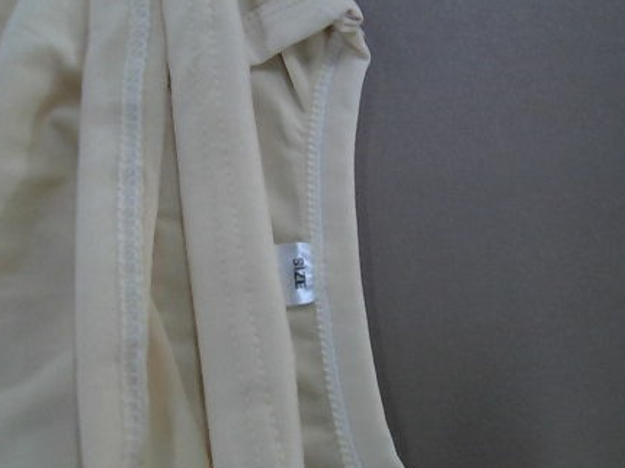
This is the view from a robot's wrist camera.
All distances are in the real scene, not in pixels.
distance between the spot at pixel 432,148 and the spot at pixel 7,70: 146 mm.
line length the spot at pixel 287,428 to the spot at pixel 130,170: 95 mm.
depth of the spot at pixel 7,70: 229 mm.
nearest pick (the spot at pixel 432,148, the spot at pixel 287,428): The spot at pixel 287,428.
